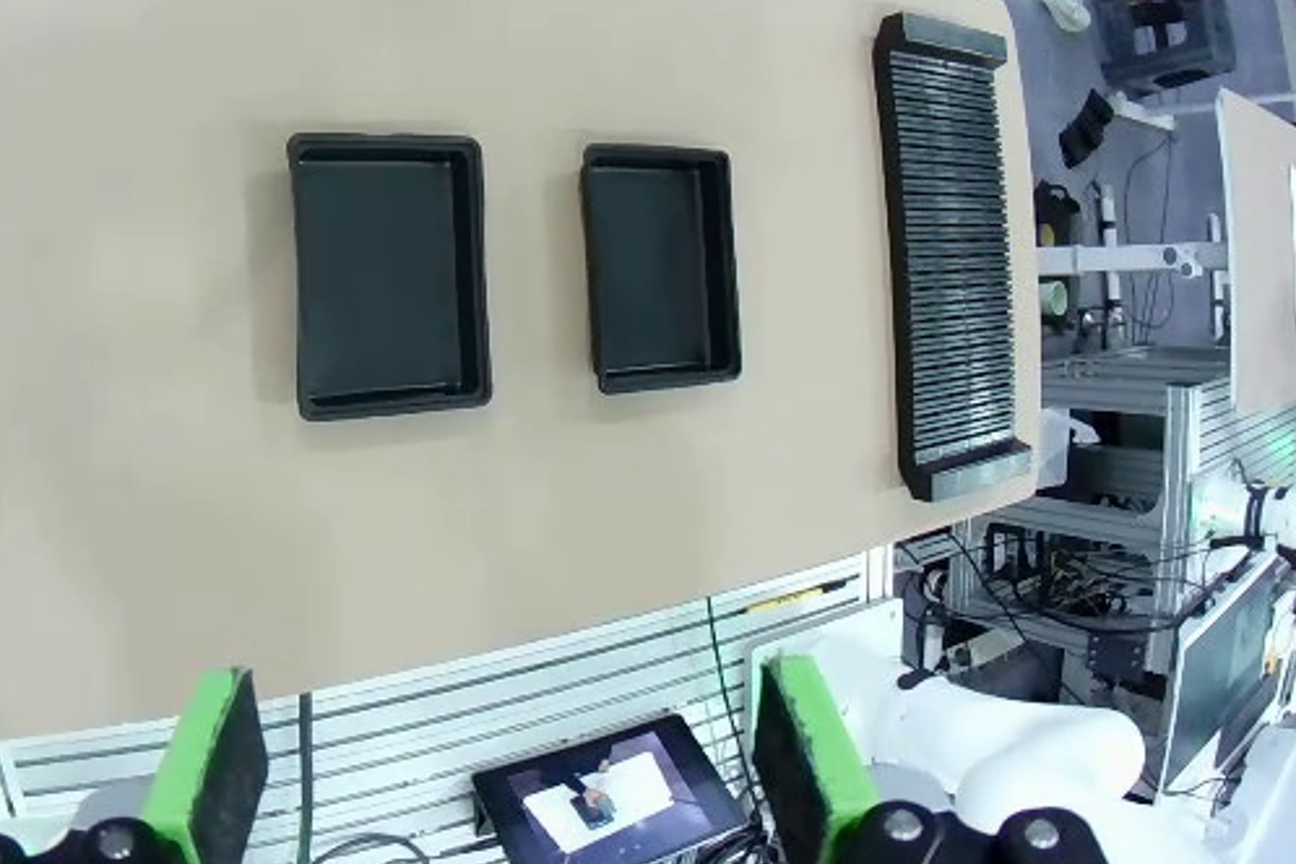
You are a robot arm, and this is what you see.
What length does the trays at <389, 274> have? 191 millimetres.
